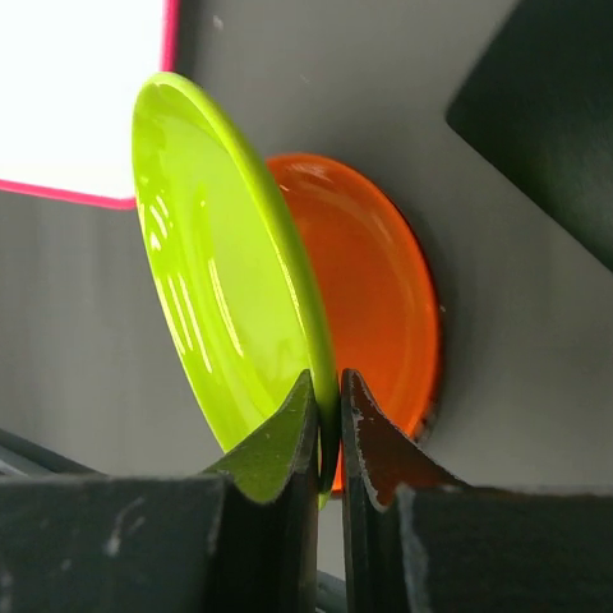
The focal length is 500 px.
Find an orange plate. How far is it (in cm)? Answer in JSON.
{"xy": [378, 294], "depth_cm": 20.8}
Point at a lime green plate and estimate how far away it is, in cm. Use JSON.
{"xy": [220, 308], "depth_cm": 21.4}
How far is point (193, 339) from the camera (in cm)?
22.5
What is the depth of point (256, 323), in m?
0.196
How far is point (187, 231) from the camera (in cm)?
21.5
